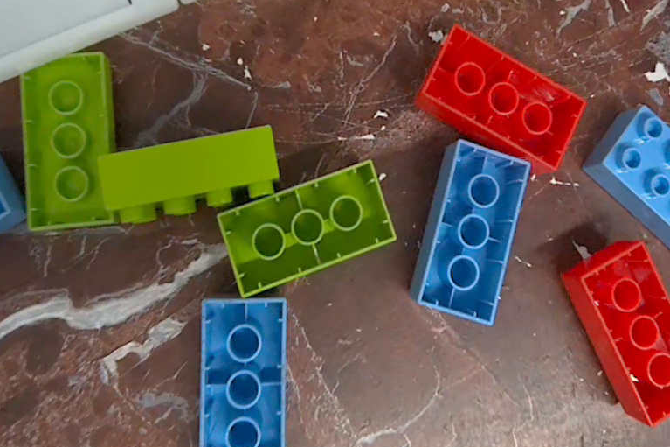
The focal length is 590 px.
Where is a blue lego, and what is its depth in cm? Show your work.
Position in the image: (242, 392)
Endpoints: (201, 392), (285, 393)
Size in the image = √((285 − 201)² + (393 − 392)²) = 84 px
Real size ≈ 3.2 cm
Depth = focal length × real size / size in the image = 590 × 3.2 / 84 = 22.5 cm
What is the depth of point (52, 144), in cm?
22.9
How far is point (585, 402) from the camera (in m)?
0.260
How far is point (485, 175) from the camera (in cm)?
24.0
